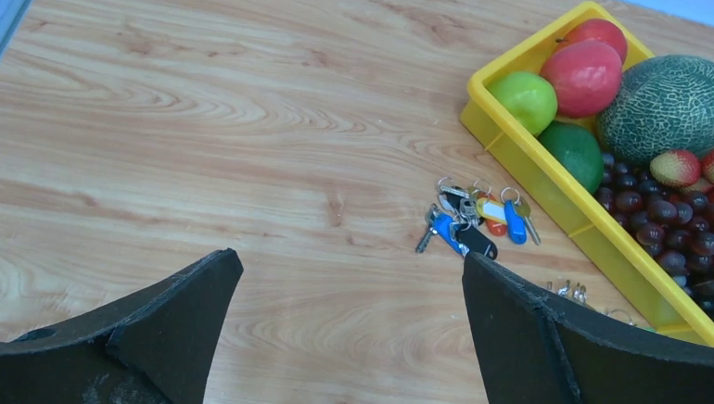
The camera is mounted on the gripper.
Prompt: depth of point 581,397
Response: approx. 7.2 cm

Prompt: Judging by depth only, is point 459,283 nearer to the viewer than point 285,23? Answer yes or no.
Response: yes

Prompt: Do you think point 312,265 or point 658,53 is closer to the camera?
Response: point 312,265

